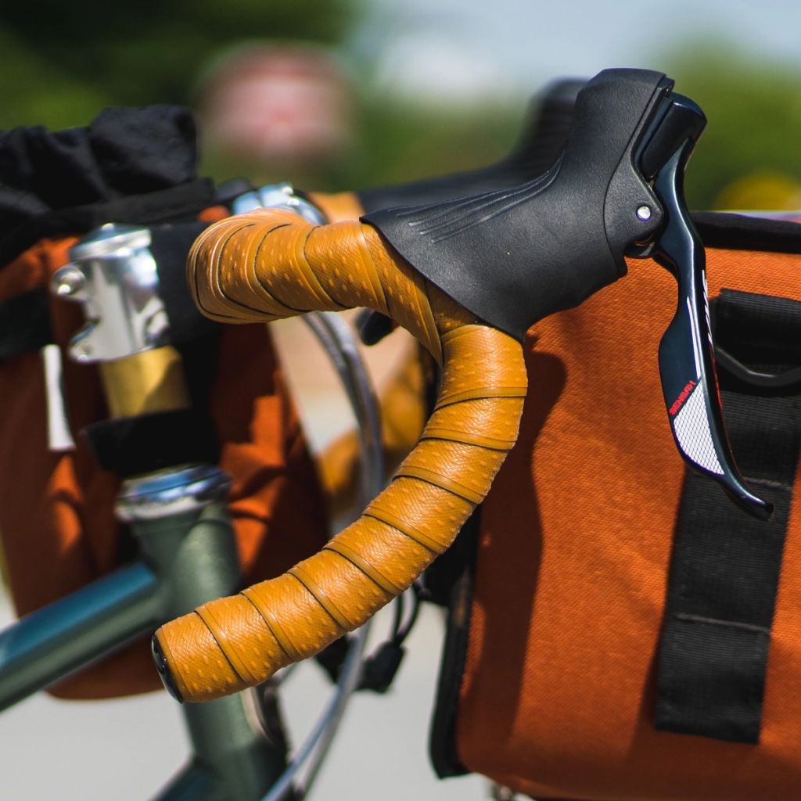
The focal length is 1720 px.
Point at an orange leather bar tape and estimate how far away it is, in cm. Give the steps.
Pixel: (421, 483)
Opposite edges: (308, 655), (380, 238)
Size in pixels = √((380 - 308)² + (655 - 238)²) = 423 px
Actual size ≈ 13.8 cm
Depth = focal length · actual size / size in pixels = 1720 · 13.8 / 423 = 56.1 cm
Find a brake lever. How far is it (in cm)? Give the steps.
Pixel: (593, 246)
Opposite edges: (541, 178), (769, 515)
Size in pixels = √((769 - 541)² + (515 - 178)²) = 407 px
Actual size ≈ 13.7 cm
Depth = focal length · actual size / size in pixels = 1720 · 13.7 / 407 = 57.9 cm
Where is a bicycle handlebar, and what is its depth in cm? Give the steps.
Pixel: (471, 353)
Opposite edges: (163, 675), (687, 103)
Size in pixels = √((687 - 163)² + (675 - 103)²) = 776 px
Actual size ≈ 25.7 cm
Depth = focal length · actual size / size in pixels = 1720 · 25.7 / 776 = 57.0 cm
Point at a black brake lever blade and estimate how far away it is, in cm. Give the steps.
Pixel: (694, 348)
Opposite edges: (668, 159), (738, 505)
Size in pixels = √((738 - 668)² + (505 - 159)²) = 353 px
Actual size ≈ 11.6 cm
Depth = focal length · actual size / size in pixels = 1720 · 11.6 / 353 = 56.5 cm
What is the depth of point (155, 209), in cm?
70.3
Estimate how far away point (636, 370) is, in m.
0.644
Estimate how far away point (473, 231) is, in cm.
57.3
